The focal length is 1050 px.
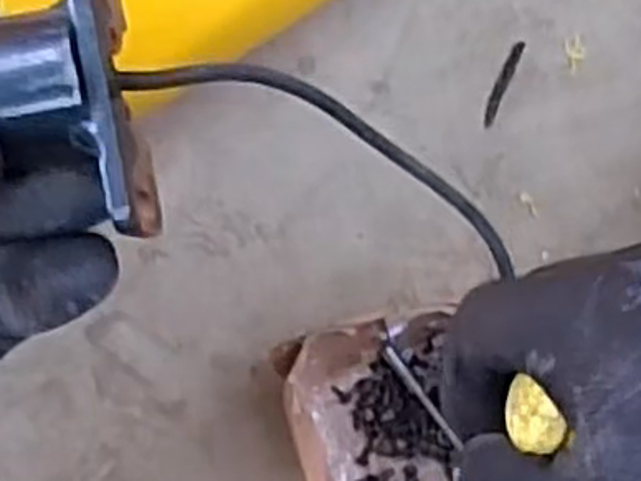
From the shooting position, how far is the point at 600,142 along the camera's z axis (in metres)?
0.69

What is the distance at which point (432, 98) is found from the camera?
0.70 metres

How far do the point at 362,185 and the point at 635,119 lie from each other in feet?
0.61

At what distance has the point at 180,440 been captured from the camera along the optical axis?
668mm

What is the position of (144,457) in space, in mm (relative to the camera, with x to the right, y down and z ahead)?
(-110, 136, 666)

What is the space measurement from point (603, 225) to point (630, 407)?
1.573ft

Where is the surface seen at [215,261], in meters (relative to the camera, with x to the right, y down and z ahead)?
(-0.066, 0.015, 0.687)

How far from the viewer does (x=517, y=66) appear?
70.2cm

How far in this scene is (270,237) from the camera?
0.69m

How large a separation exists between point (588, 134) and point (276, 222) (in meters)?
0.21

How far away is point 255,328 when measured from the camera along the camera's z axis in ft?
2.23

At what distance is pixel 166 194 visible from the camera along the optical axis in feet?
2.27

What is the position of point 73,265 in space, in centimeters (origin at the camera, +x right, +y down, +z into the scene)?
(-5.1, 0.6, 22.5)

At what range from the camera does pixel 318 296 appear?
2.235 ft

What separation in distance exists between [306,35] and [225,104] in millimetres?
76

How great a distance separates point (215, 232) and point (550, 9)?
0.878 ft

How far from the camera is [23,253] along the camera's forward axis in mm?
225
